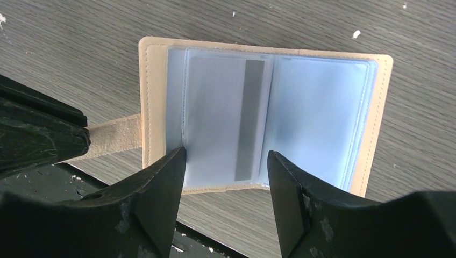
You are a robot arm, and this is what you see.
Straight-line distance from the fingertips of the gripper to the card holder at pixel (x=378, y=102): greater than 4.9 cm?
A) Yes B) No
A) Yes
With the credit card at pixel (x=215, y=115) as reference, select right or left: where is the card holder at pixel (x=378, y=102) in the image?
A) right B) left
A) right
